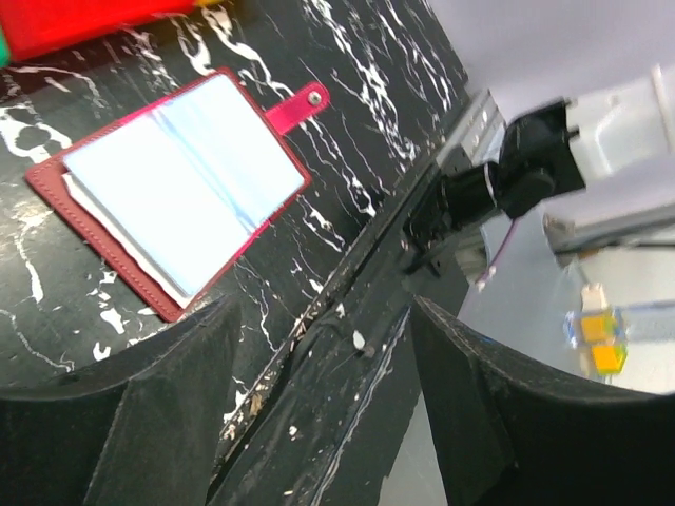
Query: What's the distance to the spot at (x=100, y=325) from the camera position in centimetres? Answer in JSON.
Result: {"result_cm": 20.6}
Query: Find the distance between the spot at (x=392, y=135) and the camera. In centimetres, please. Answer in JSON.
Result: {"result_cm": 43.8}
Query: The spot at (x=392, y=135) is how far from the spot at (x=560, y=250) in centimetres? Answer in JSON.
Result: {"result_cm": 45.5}
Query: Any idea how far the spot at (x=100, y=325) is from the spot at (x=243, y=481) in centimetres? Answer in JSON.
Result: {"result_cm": 12.1}
